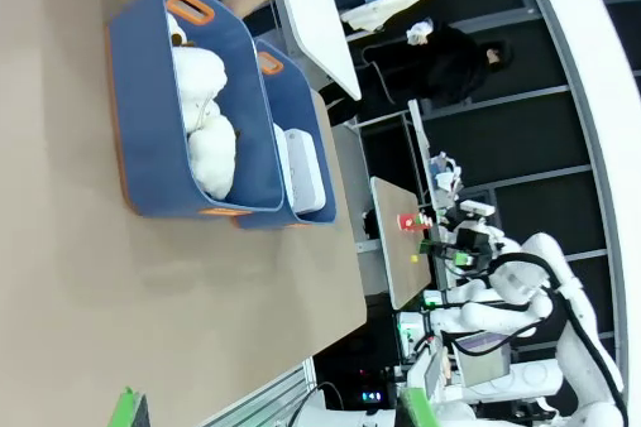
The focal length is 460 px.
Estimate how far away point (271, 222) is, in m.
0.640
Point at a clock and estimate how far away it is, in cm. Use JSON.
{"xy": [301, 174], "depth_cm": 71.3}
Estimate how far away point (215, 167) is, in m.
0.535
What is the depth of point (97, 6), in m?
0.454
